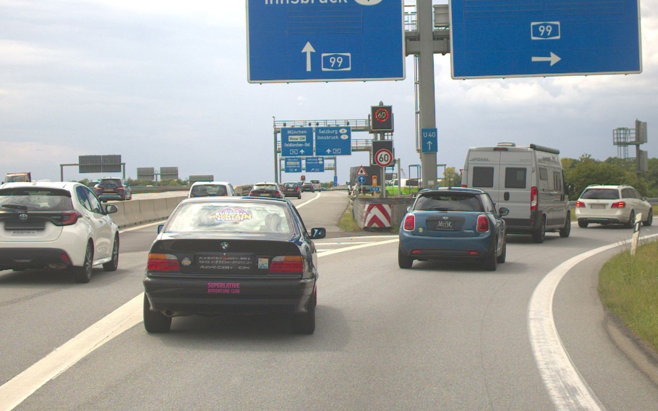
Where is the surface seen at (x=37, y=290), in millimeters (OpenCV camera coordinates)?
(-3997, 1156, 18297)

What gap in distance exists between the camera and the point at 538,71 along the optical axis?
48.7 meters

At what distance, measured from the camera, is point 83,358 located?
11.4 m

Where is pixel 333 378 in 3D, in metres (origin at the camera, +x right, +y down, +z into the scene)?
(0.04, 1.34, 10.36)

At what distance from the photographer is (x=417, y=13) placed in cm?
5103

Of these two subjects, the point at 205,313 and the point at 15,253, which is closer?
the point at 205,313

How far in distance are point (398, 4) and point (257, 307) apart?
37625 millimetres

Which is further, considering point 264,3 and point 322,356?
point 264,3

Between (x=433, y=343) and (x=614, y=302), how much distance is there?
511 cm

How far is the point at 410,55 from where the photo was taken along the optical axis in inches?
1912

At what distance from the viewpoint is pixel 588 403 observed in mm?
9147

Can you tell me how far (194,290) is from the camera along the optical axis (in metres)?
12.0

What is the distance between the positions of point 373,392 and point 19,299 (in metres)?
8.43

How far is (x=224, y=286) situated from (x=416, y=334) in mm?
2267

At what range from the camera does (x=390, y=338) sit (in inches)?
510

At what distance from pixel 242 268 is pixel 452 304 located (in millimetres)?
5292

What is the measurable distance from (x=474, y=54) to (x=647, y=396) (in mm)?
39791

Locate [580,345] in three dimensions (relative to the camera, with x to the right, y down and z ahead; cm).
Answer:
(236, 131, 1256)

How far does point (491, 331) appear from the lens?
13729 mm

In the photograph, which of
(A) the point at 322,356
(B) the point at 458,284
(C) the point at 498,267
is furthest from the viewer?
(C) the point at 498,267

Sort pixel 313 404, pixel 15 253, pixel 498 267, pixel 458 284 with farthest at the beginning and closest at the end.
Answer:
pixel 498 267
pixel 458 284
pixel 15 253
pixel 313 404

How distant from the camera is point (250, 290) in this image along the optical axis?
12008mm

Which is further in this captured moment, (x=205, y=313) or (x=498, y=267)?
(x=498, y=267)
